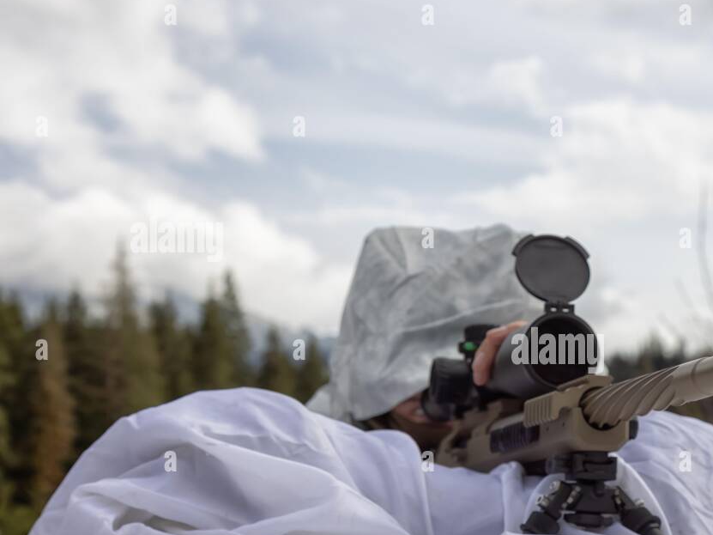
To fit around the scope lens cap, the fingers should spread 0.2 ft.
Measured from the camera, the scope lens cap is 4.5 ft away.
